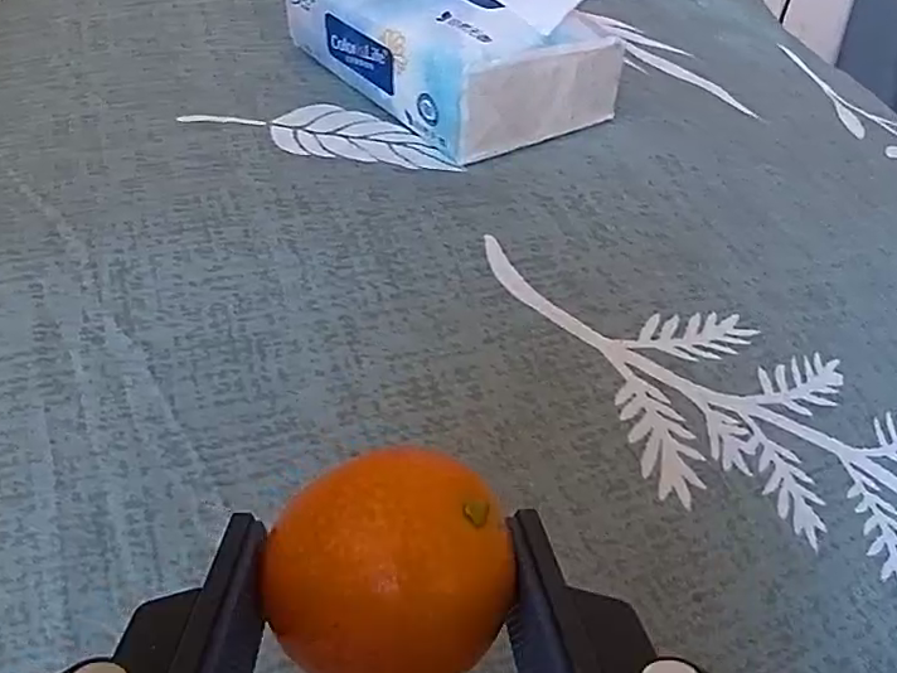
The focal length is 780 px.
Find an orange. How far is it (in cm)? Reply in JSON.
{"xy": [388, 575], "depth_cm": 9.8}
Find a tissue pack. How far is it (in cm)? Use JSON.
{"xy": [388, 18], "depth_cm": 28.0}
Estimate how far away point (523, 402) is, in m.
0.209
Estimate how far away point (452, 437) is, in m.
0.198
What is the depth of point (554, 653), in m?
0.085
